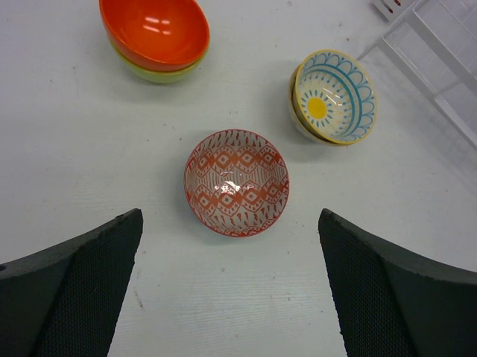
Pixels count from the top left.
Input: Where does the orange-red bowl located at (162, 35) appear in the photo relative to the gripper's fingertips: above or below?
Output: above
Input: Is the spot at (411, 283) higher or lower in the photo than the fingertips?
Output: lower
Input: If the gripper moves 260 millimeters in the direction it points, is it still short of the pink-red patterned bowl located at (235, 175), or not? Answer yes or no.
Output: no
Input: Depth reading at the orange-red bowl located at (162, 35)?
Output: 340 millimeters
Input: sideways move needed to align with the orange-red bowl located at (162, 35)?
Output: left by 85 millimeters
